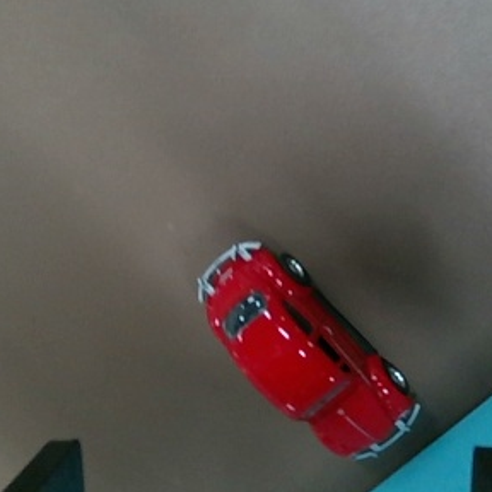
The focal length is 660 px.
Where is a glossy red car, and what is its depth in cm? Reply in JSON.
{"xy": [286, 337], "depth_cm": 27.3}
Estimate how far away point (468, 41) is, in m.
0.274
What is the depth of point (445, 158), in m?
0.286
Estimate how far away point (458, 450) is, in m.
0.285
